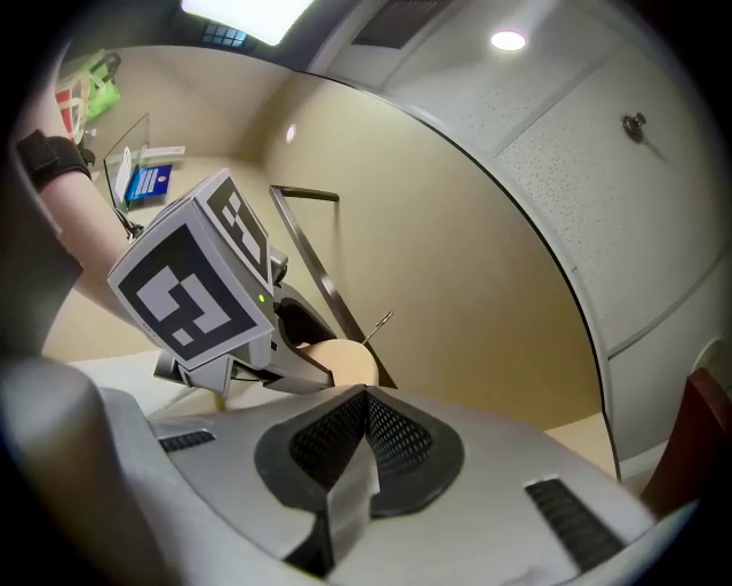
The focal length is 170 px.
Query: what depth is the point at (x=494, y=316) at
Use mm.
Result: Somewhere near 290 mm.
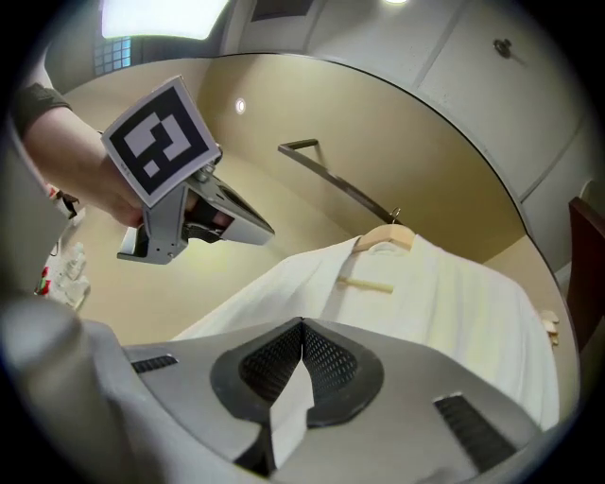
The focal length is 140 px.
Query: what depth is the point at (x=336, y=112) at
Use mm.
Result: Somewhere near 378 mm.
